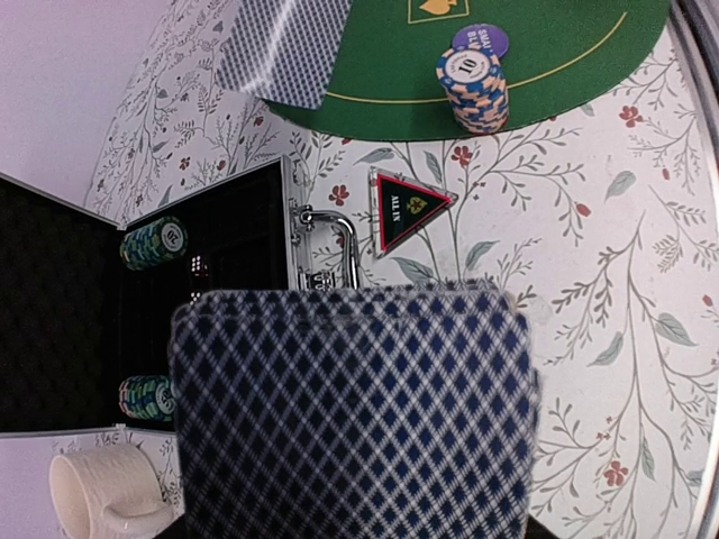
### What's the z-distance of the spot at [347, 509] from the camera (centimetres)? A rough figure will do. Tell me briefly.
The camera is separated from the spot at [347, 509] by 5 centimetres.

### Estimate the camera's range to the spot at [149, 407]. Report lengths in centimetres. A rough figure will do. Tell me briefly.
The camera sees the spot at [149, 407] at a depth of 27 centimetres.

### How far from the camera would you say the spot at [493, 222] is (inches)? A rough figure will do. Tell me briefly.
The spot at [493, 222] lies at roughly 9 inches from the camera.

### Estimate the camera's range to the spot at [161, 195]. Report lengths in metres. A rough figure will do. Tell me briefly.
The spot at [161, 195] lies at roughly 0.38 metres from the camera.

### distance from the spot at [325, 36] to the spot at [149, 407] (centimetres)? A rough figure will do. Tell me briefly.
Taking depth into account, the spot at [325, 36] and the spot at [149, 407] are 29 centimetres apart.

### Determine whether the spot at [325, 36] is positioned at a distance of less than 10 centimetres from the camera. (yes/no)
No.

